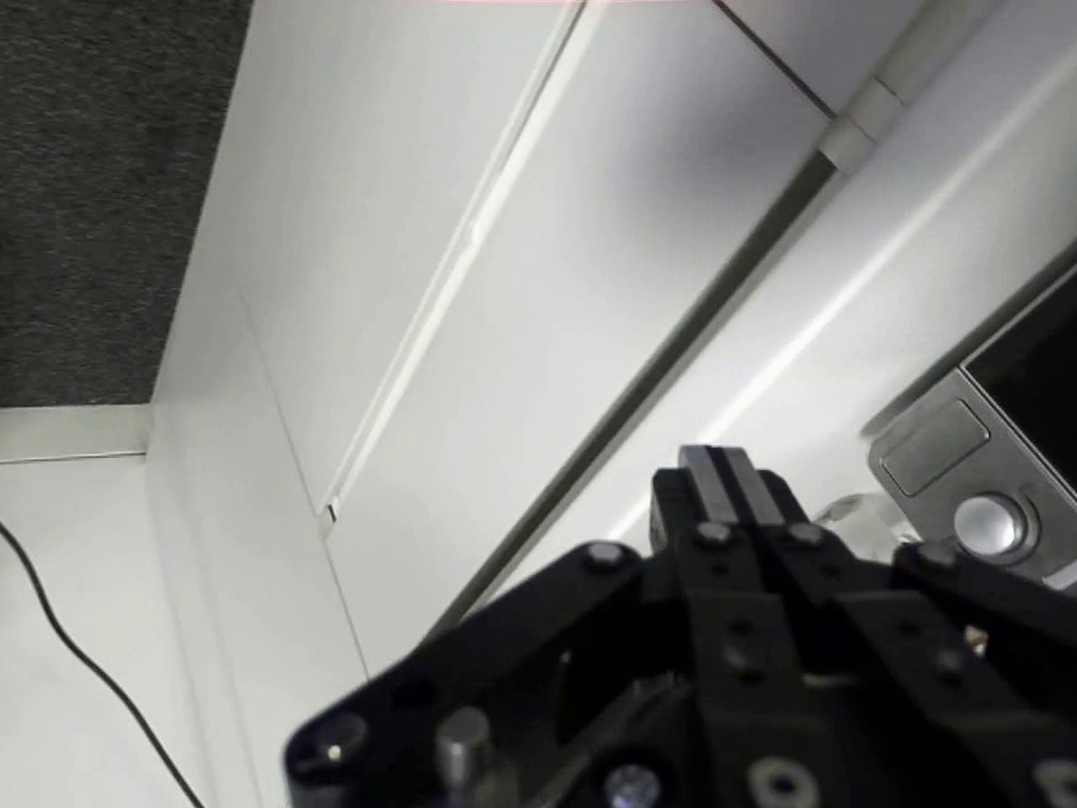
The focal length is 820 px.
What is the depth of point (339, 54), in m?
0.815
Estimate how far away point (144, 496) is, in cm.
154.1
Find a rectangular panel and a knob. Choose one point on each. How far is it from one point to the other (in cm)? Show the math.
Rectangular panel: pixel (937, 447), depth: about 45.3 cm
Knob: pixel (988, 526), depth: about 43.1 cm
Gap across the image: about 4.4 cm
Depth gap = 45.3 - 43.1 = 2.2 cm
Total distance = sqrt(gap across the image^2 + depth gap^2) = sqrt(4.4^2 + 2.2^2) = 4.9 cm
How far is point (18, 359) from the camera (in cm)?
152.9
